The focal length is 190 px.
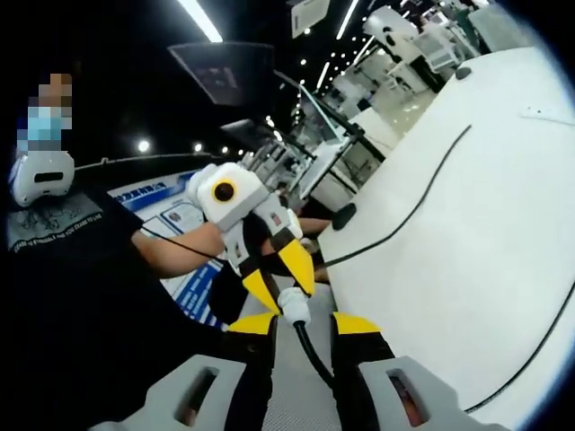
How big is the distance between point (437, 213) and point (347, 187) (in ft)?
4.800

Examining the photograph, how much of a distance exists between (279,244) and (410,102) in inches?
168.66

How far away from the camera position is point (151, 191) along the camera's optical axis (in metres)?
1.997

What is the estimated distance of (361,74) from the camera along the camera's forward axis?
4.050 meters

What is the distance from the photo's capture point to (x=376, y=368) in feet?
0.157

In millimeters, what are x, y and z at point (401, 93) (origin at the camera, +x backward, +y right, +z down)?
(-3072, 2376, -2933)

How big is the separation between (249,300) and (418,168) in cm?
49.6

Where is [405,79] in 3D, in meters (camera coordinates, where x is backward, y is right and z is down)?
(-2.525, 2.212, -2.910)

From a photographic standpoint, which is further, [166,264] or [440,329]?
[166,264]

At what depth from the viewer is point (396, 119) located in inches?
114.41

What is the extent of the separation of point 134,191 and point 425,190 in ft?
9.167

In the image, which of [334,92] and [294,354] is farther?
[334,92]

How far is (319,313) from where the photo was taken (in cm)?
34.9

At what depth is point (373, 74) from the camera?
373.5 cm

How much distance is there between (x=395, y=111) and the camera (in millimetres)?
3206

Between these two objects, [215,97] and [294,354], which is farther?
[215,97]

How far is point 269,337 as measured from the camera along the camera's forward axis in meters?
0.076
